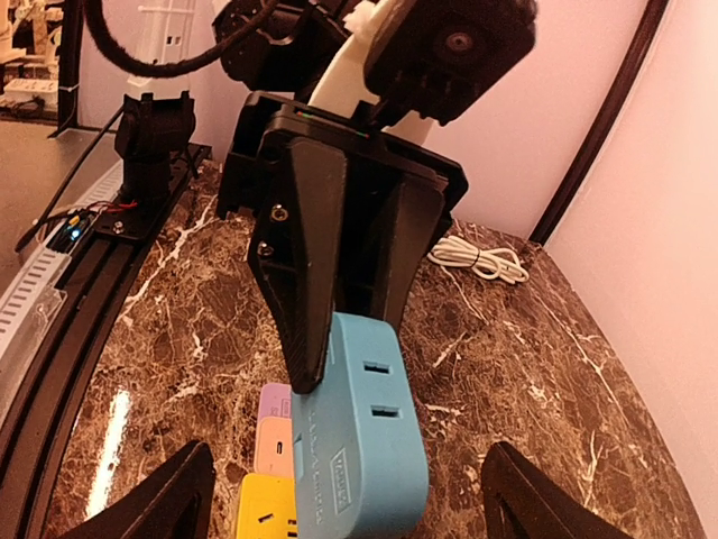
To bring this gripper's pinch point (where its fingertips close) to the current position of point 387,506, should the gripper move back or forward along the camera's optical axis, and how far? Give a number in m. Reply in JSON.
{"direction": "back", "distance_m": 0.026}

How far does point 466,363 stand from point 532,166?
20.38 inches

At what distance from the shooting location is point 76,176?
0.447 metres

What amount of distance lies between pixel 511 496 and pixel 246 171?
13.9 cm

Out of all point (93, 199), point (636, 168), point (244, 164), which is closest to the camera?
point (244, 164)

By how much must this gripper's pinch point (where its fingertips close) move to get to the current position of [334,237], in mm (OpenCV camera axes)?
(-4, -62, 23)

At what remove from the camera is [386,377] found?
0.297ft

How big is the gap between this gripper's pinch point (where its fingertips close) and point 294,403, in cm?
3.6

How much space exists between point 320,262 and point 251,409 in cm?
22.3

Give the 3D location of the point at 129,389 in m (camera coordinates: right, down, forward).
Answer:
(-0.175, 0.094, 0.263)

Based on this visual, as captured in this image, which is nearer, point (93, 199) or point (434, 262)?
point (93, 199)

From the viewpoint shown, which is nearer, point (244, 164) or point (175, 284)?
point (244, 164)

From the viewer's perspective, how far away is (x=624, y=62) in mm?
572

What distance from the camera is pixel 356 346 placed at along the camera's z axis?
0.314 ft

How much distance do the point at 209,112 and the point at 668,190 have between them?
82.5 cm

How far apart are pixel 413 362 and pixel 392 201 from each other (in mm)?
284

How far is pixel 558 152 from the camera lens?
0.708 metres

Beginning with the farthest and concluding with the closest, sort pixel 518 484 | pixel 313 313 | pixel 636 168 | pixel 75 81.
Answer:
pixel 636 168
pixel 75 81
pixel 313 313
pixel 518 484

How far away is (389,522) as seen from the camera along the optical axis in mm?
68

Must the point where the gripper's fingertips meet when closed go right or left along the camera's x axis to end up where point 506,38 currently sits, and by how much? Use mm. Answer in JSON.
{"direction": "right", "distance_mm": 41}

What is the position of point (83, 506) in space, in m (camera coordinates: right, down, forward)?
(-0.176, 0.157, 0.180)

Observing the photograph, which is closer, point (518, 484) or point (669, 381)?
point (518, 484)

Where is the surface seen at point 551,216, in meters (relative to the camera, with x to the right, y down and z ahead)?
(0.456, -0.122, 0.778)

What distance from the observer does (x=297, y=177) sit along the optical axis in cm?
11.7

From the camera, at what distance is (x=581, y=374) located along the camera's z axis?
18.01 inches

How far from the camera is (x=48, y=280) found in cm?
30.4

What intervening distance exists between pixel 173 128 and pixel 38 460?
35.4 centimetres
